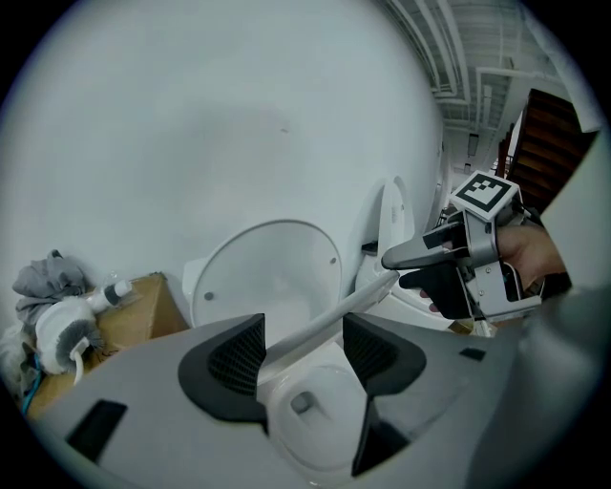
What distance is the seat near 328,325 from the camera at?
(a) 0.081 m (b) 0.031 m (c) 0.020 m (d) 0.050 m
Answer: (a) 0.081 m
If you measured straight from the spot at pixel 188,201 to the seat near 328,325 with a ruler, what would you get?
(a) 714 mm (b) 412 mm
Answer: (b) 412 mm
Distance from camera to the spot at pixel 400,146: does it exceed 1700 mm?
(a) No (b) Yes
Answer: (a) No
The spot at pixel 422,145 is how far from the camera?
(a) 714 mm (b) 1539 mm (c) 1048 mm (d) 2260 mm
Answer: (c) 1048 mm
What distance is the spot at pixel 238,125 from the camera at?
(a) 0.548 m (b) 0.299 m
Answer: (b) 0.299 m
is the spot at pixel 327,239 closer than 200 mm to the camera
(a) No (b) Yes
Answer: (a) No
